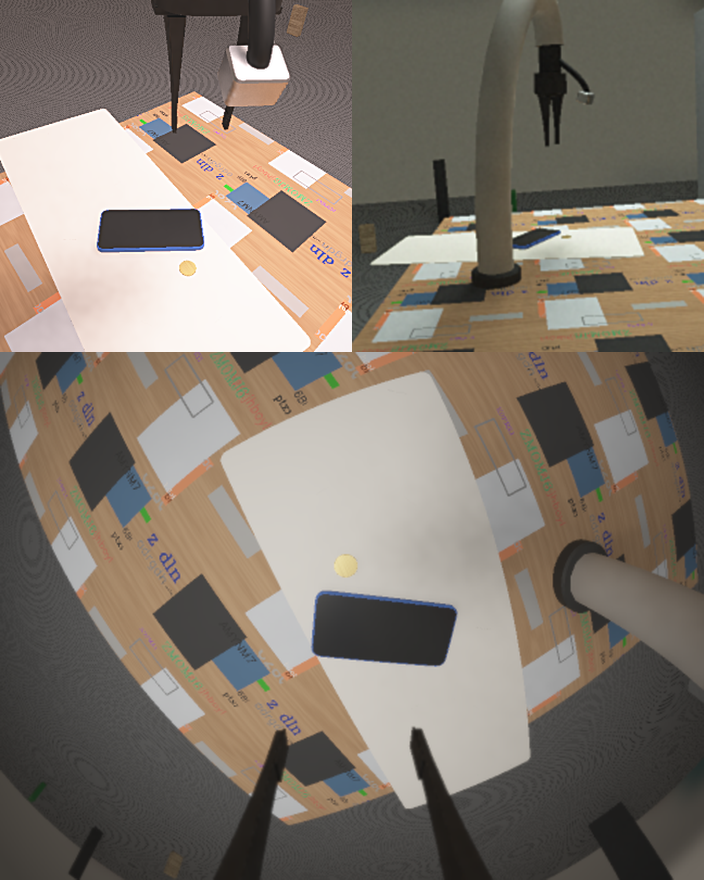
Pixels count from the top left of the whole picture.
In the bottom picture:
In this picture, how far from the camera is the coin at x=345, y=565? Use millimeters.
301 millimeters

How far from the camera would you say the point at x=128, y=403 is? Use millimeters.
225 millimeters

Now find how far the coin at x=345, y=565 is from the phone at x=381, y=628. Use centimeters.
7.5 centimeters

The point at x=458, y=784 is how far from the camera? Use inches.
16.9 inches

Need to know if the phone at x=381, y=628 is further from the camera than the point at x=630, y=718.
Nope

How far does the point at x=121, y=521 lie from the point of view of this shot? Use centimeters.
27.4 centimeters

